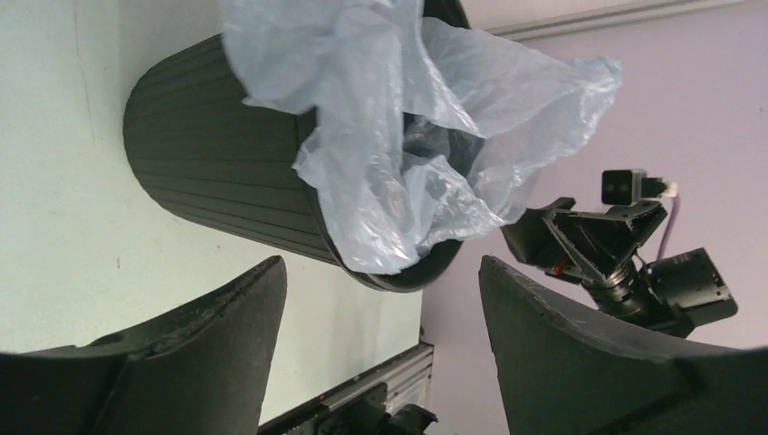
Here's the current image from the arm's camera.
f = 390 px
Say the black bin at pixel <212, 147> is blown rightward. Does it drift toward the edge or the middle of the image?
The middle.
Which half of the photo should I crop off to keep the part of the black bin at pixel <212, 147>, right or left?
Right.
